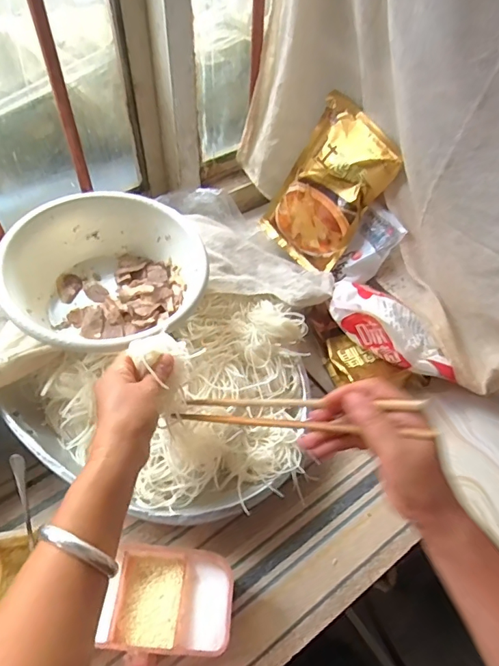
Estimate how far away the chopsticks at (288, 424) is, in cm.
42.1
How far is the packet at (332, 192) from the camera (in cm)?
80.4
